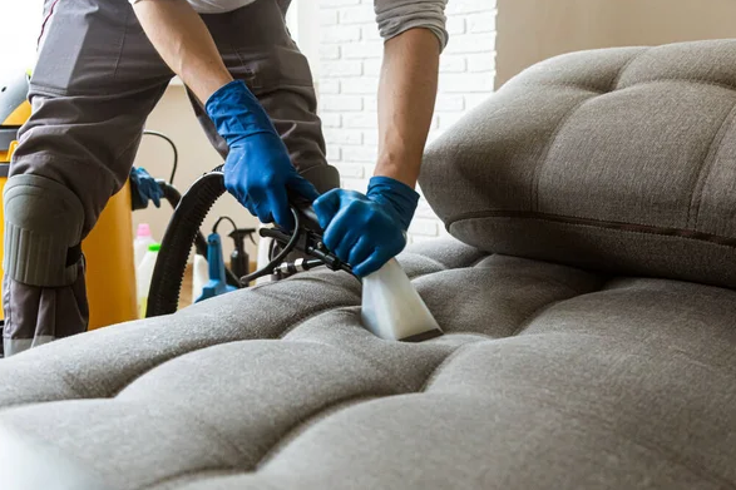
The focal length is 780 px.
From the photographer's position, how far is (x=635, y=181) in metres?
0.87

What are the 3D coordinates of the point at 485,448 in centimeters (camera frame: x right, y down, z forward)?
(7, 13, 49)

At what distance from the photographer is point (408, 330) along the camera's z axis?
795 millimetres

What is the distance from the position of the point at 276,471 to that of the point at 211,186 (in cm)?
84

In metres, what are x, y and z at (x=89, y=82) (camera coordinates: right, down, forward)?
(-0.50, -0.29, 1.38)

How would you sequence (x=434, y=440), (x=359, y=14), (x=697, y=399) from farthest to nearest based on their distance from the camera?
(x=359, y=14)
(x=697, y=399)
(x=434, y=440)

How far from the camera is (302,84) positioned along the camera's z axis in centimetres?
146

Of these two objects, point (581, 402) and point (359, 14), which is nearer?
point (581, 402)

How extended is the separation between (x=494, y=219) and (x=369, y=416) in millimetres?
534

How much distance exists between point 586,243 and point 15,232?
2.95ft

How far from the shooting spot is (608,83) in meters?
1.06

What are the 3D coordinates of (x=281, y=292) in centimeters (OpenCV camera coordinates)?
(-10, 5, 88)

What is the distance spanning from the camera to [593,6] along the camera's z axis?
304 cm

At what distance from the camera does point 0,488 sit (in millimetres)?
478

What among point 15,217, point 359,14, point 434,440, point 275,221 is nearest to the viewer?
point 434,440

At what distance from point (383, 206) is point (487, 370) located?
38 centimetres

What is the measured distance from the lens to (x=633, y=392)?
1.93 ft

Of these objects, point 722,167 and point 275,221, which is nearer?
point 722,167

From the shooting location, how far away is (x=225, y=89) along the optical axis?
1063 mm

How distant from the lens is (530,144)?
3.19 ft

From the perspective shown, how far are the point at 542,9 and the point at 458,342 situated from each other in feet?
7.65

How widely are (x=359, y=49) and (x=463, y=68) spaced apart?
46 cm

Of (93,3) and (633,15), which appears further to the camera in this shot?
(633,15)
